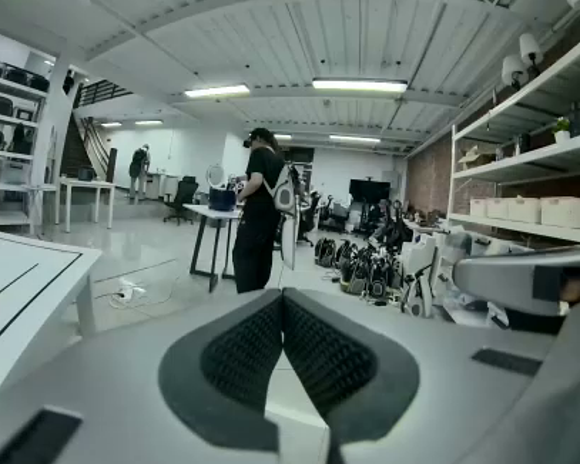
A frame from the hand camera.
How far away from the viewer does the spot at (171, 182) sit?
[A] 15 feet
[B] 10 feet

A

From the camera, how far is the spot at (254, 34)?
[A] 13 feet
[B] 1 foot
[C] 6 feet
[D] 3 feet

C

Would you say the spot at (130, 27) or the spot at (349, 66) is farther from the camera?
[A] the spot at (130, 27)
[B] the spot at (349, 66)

B

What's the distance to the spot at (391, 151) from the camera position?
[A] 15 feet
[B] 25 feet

A

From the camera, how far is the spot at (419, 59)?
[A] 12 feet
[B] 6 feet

B

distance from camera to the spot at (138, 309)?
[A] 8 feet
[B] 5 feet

B

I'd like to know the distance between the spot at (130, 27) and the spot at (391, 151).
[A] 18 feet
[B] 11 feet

A

